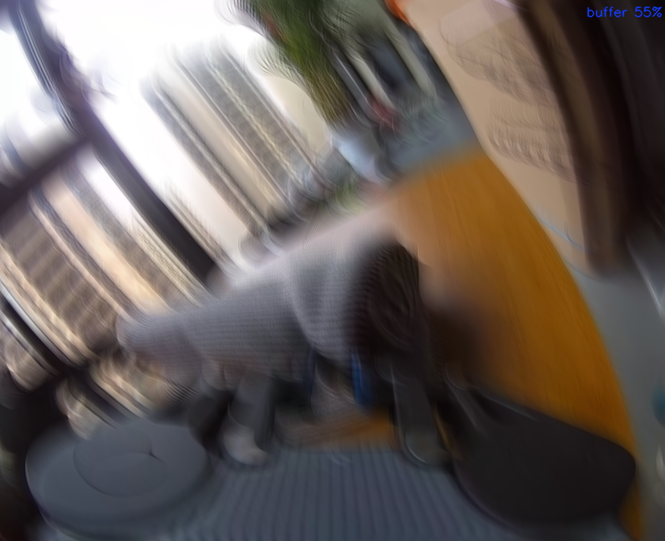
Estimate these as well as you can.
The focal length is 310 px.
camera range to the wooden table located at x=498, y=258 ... 0.209m
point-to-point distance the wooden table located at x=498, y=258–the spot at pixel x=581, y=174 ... 0.554m
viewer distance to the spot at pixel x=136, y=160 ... 0.982m
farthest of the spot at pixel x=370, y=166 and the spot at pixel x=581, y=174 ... the spot at pixel x=370, y=166
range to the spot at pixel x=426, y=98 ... 3.247m
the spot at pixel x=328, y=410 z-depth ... 0.187m
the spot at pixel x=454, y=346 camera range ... 0.179m
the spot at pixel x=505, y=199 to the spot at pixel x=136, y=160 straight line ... 1.270m
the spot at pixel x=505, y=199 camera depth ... 0.253m
